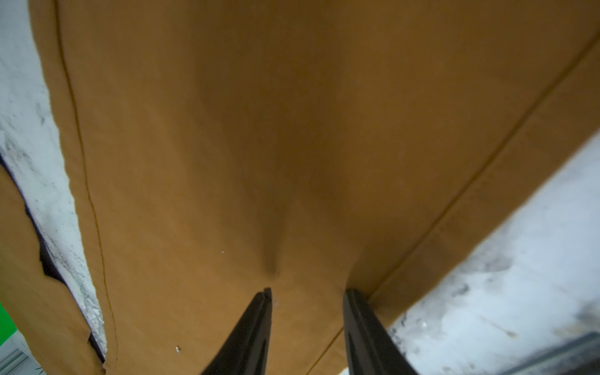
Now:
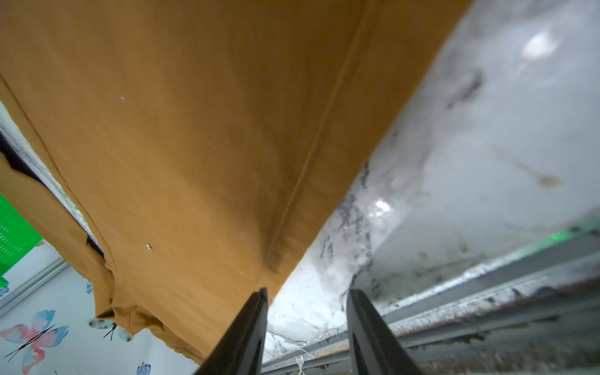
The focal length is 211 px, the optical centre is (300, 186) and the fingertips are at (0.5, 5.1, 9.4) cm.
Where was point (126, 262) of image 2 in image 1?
[133, 362]
